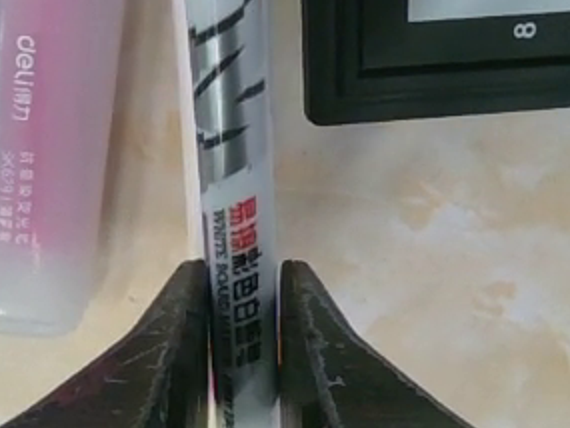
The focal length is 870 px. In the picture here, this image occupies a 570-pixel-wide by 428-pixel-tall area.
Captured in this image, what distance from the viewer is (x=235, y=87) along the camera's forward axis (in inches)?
4.13

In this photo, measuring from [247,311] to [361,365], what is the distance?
0.030 m

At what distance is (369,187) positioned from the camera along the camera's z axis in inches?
6.41

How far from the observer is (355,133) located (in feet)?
0.514

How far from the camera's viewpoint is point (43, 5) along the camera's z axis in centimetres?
12.6

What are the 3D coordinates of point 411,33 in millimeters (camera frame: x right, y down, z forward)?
(19, -27, 128)

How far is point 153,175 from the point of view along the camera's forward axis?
155 millimetres

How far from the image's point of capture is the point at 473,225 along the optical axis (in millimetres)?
170

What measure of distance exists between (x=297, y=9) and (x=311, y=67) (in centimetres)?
1.8

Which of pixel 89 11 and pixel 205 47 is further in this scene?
pixel 89 11

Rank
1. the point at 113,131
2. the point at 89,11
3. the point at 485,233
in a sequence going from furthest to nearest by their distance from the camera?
the point at 485,233, the point at 113,131, the point at 89,11

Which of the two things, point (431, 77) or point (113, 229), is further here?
point (113, 229)

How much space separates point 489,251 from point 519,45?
0.178ft

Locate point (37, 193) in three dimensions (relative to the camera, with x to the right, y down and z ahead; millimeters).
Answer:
(-40, -4, 140)

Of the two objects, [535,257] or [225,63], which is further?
[535,257]

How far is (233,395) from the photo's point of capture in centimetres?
13.1

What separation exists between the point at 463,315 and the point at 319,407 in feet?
0.331

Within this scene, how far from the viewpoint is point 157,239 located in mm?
162

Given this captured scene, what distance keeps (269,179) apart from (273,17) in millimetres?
38

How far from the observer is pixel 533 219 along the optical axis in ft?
0.563

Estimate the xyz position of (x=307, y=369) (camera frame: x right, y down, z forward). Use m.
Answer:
(0.002, 0.017, 0.097)

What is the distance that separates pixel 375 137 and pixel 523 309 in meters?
0.053

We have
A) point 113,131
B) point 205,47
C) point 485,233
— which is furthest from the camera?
point 485,233
